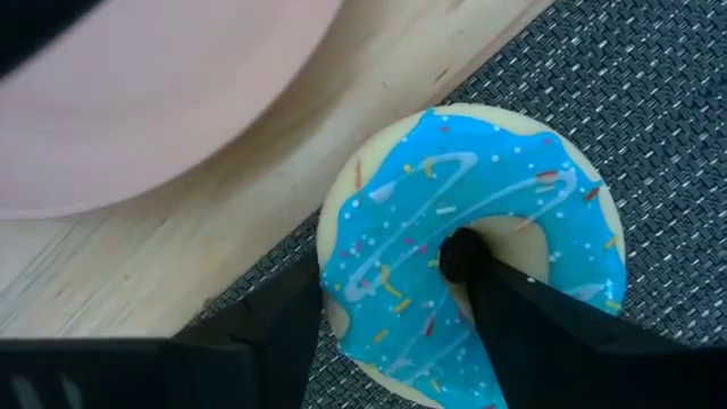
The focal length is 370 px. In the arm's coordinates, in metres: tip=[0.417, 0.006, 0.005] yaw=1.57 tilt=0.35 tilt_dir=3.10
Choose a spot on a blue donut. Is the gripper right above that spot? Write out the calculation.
Blue donut: pixel (411, 244)
Going straight down, the gripper lands at: (400, 272)
Offset right in the image ≈ 0.001 m
Offset up in the image ≈ 0.010 m
Image right, in the arm's axes = (cos(yaw), sin(yaw)) = (cos(1.57), sin(1.57)) = (0.001, 1.000)
Image up, in the arm's axes = (-sin(yaw), cos(yaw)) = (-1.000, 0.001)
Move = offset right × image right + offset up × image up = 0.001 × (0.001, 1.000) + 0.010 × (-1.000, 0.001) = (-0.010, 0.001) m
Target = tip + move = (0.417, 0.006) + (-0.010, 0.001) = (0.407, 0.007) m
Length of the move = √((-0.010)² + 0.001²) = 0.010 m
Lined up (within 0.02 m)? 0.010 < 0.02, so yes
